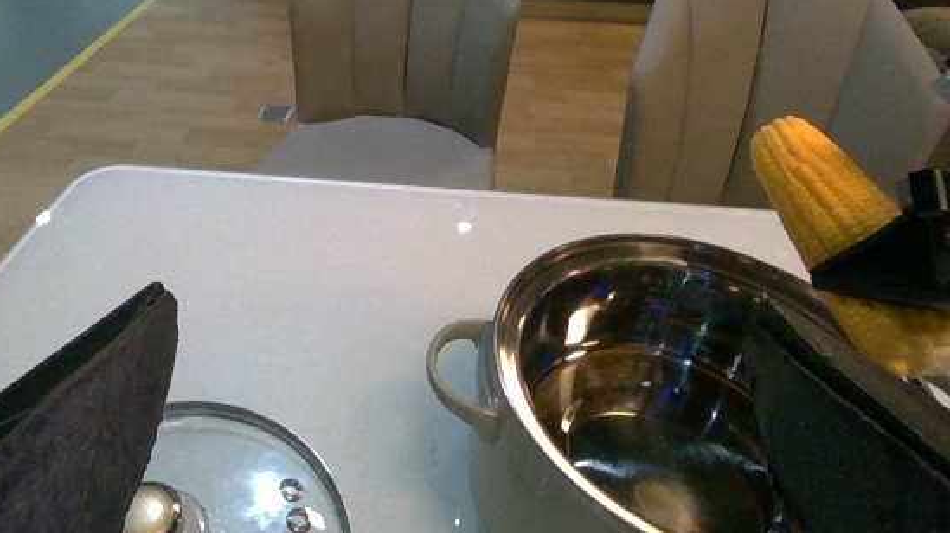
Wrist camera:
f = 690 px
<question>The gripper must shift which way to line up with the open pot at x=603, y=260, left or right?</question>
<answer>right</answer>
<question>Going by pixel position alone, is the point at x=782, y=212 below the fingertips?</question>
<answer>no</answer>
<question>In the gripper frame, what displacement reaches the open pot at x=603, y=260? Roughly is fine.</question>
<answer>5 in to the right, then 9 in down, then 12 in forward</answer>
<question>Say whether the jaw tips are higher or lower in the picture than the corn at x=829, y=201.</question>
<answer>lower</answer>
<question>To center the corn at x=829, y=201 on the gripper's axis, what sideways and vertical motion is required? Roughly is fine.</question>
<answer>8 in to the right, then 4 in down</answer>
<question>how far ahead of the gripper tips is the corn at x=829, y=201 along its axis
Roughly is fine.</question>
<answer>around 8 in</answer>
